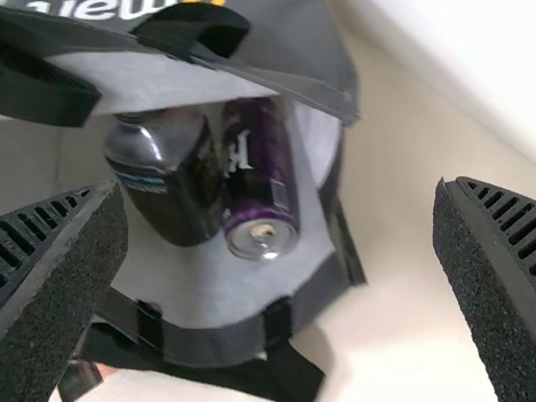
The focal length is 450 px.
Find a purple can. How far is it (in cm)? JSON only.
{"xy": [261, 206], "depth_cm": 34.5}
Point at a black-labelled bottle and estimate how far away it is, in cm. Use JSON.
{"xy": [159, 151], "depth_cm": 30.9}
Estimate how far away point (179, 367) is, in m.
0.329
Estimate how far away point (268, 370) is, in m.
0.326
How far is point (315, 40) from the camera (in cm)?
27.3
